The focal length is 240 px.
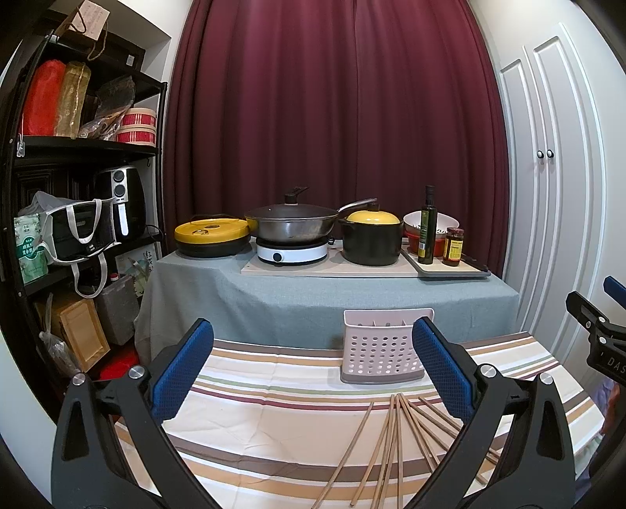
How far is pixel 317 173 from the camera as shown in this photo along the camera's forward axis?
111.2 centimetres

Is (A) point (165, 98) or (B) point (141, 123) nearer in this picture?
(B) point (141, 123)

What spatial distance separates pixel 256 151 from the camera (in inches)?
42.45

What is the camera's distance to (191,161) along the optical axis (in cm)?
107.2

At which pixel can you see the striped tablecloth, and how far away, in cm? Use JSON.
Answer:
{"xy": [273, 396], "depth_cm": 40.9}

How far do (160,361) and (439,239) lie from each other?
0.89 m

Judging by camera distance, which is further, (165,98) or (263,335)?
(165,98)

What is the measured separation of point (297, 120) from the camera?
103.5 cm

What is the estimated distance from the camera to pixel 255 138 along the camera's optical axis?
3.463 ft

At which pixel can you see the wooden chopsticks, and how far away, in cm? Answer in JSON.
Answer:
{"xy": [395, 438], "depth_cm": 29.6}

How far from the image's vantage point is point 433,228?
74.0 centimetres

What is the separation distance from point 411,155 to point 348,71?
517 millimetres

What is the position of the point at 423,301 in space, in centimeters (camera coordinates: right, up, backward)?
(31.8, -13.9, -63.7)

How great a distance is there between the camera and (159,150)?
87.6 cm

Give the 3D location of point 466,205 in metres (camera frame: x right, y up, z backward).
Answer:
(0.780, 0.240, -1.028)

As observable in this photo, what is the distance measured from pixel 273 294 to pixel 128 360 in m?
0.65

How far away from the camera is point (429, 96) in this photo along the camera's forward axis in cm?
89.8

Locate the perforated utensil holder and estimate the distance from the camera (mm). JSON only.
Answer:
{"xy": [381, 352], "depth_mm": 417}

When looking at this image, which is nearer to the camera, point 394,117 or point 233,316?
point 233,316

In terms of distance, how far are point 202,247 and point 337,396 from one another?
0.61 metres
